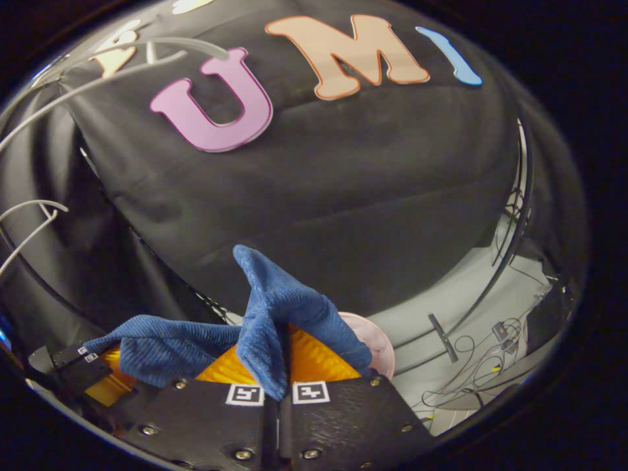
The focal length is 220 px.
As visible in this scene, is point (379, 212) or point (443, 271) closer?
point (379, 212)

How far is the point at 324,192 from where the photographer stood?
0.545 meters

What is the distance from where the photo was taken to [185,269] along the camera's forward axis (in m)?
0.643

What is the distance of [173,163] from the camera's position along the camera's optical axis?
43.8 centimetres

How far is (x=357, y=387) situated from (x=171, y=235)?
690mm

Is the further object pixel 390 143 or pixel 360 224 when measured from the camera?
pixel 360 224

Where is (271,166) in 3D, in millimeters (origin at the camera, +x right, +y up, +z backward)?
(-101, 197, -489)

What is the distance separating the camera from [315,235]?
24.60 inches

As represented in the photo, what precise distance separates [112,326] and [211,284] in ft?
1.456

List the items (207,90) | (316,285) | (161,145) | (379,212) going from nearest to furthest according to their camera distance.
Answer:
1. (207,90)
2. (161,145)
3. (379,212)
4. (316,285)

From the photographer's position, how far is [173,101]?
331 millimetres

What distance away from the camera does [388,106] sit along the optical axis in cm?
40.0

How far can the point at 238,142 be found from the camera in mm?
442

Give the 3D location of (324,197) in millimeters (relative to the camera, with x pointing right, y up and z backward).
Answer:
(29, 114, -555)

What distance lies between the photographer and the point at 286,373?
0.081m

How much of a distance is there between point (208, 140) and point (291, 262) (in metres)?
0.488

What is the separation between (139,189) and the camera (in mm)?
450

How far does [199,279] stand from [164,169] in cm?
46.7

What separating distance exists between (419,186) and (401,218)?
0.424 ft

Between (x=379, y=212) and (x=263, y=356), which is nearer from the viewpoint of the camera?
(x=263, y=356)

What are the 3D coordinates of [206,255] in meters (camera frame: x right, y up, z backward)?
(-0.351, -0.074, -0.619)

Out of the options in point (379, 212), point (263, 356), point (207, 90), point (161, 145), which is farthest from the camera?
point (379, 212)

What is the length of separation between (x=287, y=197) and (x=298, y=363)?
497 millimetres
